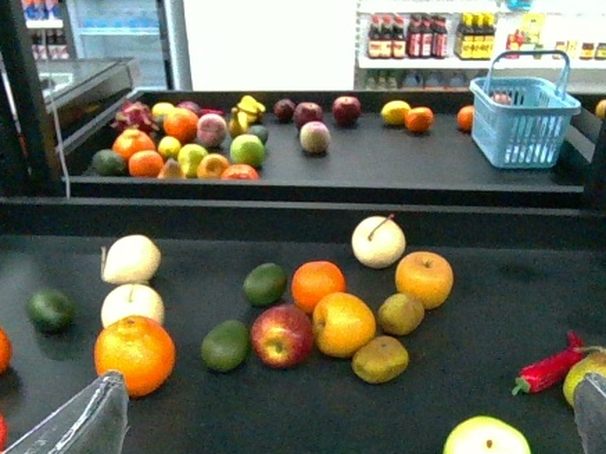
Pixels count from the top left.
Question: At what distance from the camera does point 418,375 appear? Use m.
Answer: 0.703 metres

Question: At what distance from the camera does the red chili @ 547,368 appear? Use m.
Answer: 0.676 metres

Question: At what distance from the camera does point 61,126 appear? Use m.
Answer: 1.438 metres

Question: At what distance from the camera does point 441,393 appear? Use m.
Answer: 0.671 metres

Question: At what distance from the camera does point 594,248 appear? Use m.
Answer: 1.004 metres

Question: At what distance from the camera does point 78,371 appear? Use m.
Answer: 0.708 metres

